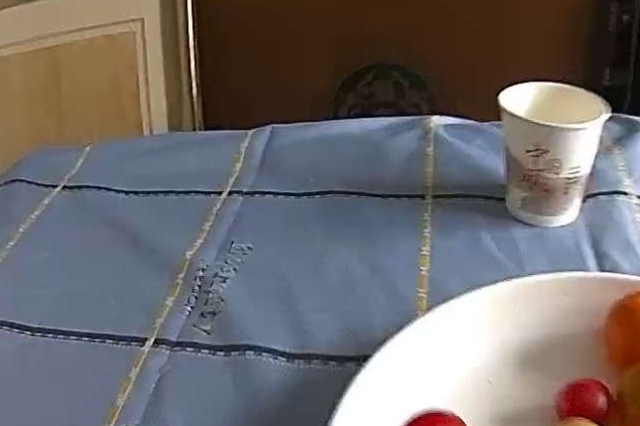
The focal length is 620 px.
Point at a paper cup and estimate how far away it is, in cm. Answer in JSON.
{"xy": [566, 145], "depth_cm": 38.2}
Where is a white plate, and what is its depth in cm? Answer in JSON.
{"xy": [494, 355], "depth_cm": 31.1}
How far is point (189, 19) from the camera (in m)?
1.085
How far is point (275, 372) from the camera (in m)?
0.326
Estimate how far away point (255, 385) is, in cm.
31.8
